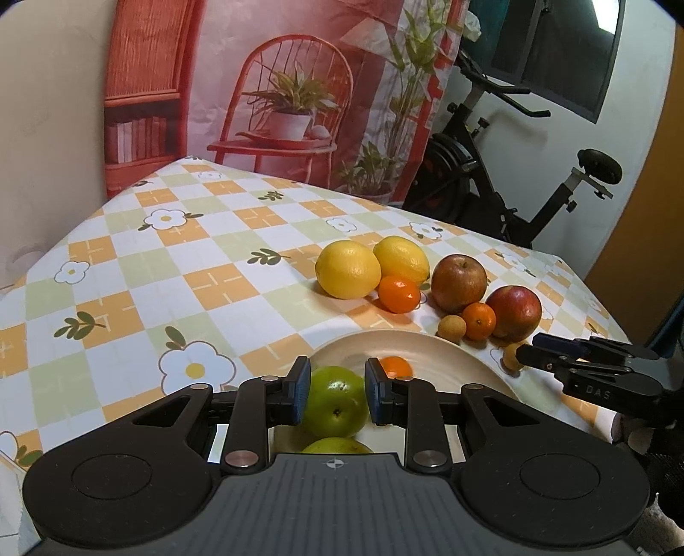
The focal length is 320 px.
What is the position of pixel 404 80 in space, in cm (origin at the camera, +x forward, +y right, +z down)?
(99.2, 25.4, -78.0)

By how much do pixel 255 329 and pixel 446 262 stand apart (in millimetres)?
205

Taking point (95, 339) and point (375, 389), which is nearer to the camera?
point (375, 389)

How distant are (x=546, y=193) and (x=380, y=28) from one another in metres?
1.047

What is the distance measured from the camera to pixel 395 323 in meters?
0.303

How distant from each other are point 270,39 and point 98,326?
31.50 inches

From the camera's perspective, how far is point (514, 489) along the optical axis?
0.046 metres

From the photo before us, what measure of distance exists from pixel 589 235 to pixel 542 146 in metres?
0.475

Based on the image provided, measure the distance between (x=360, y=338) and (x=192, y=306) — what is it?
0.472 ft

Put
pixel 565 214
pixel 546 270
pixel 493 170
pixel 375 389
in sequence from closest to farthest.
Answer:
pixel 375 389 < pixel 546 270 < pixel 565 214 < pixel 493 170

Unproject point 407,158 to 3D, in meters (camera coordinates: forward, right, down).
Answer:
(1.277, 0.308, -0.561)

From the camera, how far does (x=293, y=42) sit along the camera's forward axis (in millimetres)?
673

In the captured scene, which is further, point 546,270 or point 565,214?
point 565,214

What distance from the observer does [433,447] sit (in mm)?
64

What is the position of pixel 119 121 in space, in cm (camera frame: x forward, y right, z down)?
(52.9, -49.5, -38.3)

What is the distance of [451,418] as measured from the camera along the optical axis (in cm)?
9.5

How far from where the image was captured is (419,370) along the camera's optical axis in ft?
0.822

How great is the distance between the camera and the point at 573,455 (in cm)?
5.0

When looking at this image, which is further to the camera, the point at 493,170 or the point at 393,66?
the point at 493,170

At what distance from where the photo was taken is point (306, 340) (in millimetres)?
260

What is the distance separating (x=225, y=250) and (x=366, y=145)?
3.107ft

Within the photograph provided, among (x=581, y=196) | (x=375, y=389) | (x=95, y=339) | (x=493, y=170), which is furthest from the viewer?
(x=493, y=170)

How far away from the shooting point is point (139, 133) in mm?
583
